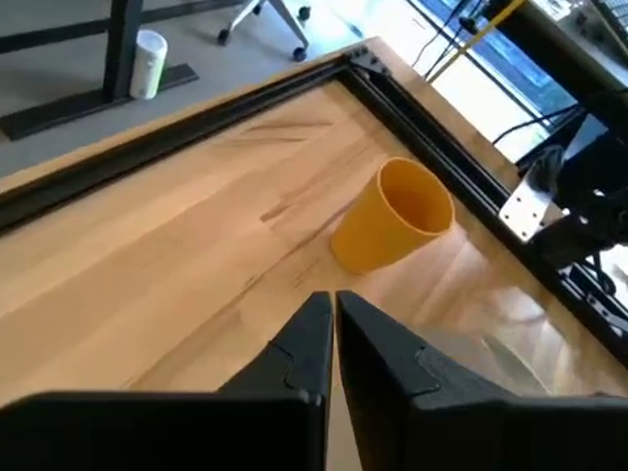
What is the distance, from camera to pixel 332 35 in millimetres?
2426

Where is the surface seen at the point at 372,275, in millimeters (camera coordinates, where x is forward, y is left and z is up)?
(434, -58, -41)

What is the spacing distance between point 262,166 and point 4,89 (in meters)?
1.290

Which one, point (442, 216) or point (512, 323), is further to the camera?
point (512, 323)

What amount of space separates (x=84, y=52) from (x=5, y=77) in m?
0.300

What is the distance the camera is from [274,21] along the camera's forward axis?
217.2 cm

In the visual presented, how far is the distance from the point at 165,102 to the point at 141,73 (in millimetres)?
157

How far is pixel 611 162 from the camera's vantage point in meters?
0.762

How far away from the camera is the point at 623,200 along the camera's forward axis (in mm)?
480

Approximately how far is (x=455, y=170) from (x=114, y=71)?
47.80 inches

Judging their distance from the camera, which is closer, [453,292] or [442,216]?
[442,216]

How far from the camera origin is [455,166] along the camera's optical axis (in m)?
0.580

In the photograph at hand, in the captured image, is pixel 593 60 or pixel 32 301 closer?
pixel 32 301

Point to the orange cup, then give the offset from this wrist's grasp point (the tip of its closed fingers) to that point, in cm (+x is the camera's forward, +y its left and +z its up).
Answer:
[394,215], offset (23.0, -6.0, 3.6)

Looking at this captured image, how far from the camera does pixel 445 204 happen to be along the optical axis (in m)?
0.384

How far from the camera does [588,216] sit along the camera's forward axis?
0.510m

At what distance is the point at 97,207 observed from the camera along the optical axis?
0.331 m

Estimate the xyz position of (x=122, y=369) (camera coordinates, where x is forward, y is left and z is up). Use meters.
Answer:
(0.281, 0.132, -0.092)
